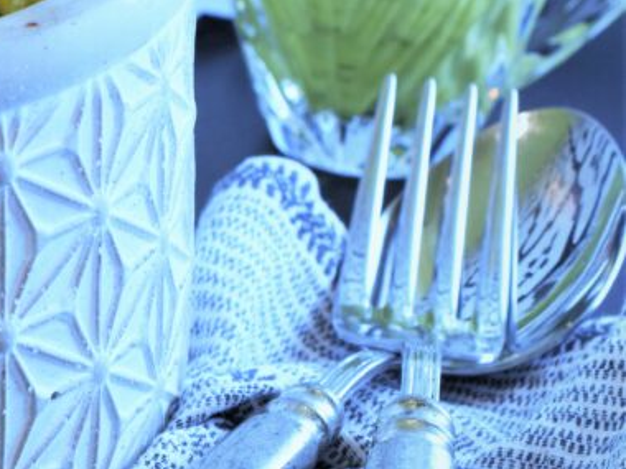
- How long is the fork tine @ (498,236) from one end to the other in cm?
= 5.2
- depth of the fork tine @ (498,236)
Measure in cm.
= 64.0
